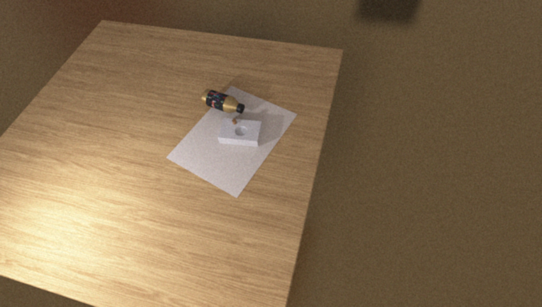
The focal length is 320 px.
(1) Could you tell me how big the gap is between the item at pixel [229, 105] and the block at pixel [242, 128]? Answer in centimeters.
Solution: Approximately 2.7 centimeters
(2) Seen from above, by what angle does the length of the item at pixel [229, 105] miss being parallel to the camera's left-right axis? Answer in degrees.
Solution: Approximately 26°
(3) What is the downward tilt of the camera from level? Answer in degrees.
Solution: Approximately 57°
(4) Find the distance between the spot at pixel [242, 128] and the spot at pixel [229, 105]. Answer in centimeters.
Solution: Approximately 8.7 centimeters
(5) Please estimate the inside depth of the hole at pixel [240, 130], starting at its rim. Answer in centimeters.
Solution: Approximately 0.8 centimeters
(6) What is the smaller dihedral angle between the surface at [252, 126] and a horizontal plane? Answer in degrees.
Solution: Approximately 0°
